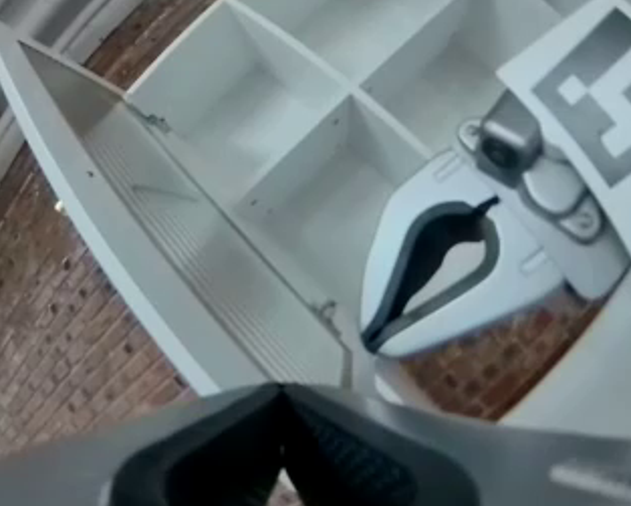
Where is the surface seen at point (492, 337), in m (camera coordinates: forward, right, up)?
(0.727, 0.450, -0.213)

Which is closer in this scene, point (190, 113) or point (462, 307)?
point (462, 307)

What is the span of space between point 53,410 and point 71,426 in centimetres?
10.1

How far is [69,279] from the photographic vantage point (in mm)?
800

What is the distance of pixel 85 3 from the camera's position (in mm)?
622

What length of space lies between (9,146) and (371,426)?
57.55 inches

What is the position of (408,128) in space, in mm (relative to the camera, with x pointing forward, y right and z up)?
(677, 222, 287)

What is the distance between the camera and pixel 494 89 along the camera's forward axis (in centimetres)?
66.1

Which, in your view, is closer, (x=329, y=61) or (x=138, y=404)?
(x=329, y=61)

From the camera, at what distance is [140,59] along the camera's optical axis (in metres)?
0.781

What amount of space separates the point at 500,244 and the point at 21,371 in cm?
147.2

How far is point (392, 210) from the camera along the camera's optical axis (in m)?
0.178

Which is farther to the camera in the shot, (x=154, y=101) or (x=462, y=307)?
(x=154, y=101)

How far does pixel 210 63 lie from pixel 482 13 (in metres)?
0.601

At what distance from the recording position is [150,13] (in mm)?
779

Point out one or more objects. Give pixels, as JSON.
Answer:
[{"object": "door", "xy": [156, 230]}]

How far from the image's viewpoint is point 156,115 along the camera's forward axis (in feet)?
1.714

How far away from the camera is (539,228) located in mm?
132
